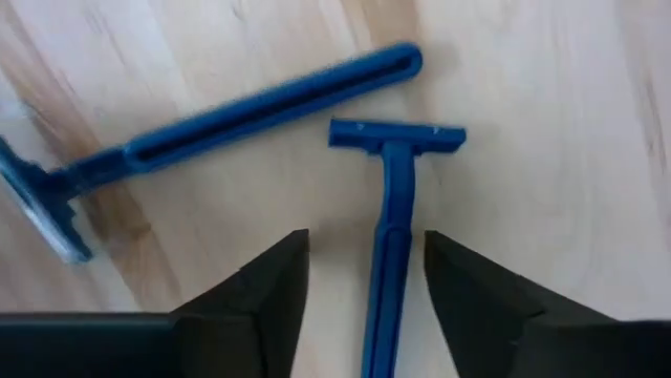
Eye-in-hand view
the dark blue T-shaped plastic razor at (x=45, y=189) side-to-side offset - 3 inches left.
